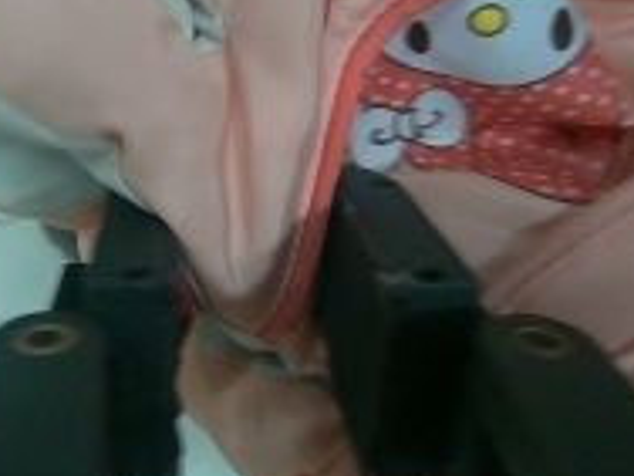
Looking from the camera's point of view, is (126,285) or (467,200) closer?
(126,285)

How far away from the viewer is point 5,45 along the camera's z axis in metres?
0.075

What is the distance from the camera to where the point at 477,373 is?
0.075 m

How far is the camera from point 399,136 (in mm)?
109

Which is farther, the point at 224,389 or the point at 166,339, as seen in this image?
the point at 224,389

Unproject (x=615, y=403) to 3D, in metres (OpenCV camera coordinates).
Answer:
(0.025, 0.014, 0.069)

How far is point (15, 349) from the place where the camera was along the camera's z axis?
6.8cm

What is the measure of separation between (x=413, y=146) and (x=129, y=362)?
54 mm

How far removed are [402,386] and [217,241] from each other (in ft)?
0.091

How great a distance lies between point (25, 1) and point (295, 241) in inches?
1.70

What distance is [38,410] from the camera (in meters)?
0.059

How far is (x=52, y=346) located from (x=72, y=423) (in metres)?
0.013

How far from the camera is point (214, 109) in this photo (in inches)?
3.47

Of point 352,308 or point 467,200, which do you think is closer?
point 352,308

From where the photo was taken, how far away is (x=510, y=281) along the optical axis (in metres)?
0.105

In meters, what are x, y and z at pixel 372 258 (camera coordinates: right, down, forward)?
(0.006, 0.002, 0.081)

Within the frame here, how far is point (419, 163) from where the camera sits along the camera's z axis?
0.362ft

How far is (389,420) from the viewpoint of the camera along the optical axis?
80 millimetres

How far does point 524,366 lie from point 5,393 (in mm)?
47

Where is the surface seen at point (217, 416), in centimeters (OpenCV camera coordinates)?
(-1.4, 2.5, 10.2)
